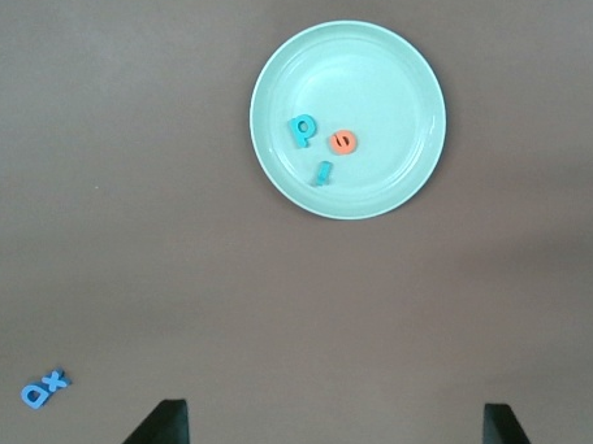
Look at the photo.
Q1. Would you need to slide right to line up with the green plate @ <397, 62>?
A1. yes

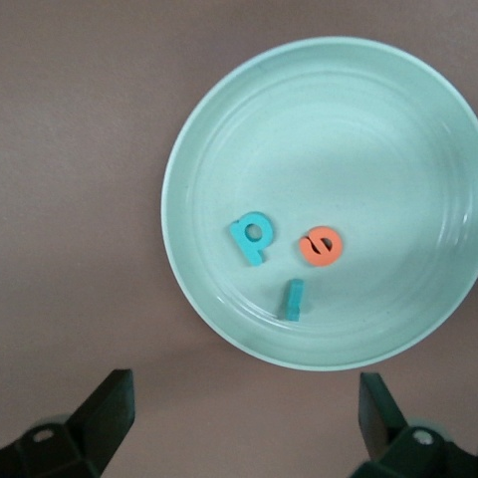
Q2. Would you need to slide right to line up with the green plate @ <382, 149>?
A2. yes

